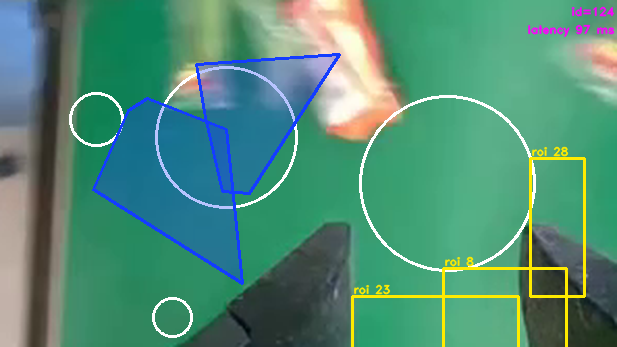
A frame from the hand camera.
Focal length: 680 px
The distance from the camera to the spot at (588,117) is 27.7 centimetres.
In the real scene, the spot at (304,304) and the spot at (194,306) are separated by 30.1 centimetres, point to point.
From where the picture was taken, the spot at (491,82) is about 29.3 centimetres away.
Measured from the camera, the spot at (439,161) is 30.6 centimetres away.
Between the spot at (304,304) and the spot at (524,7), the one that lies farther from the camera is the spot at (524,7).
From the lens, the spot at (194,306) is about 36.8 centimetres away.
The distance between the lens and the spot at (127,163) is 37.9 centimetres.
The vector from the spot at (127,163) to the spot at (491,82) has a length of 20.0 centimetres.
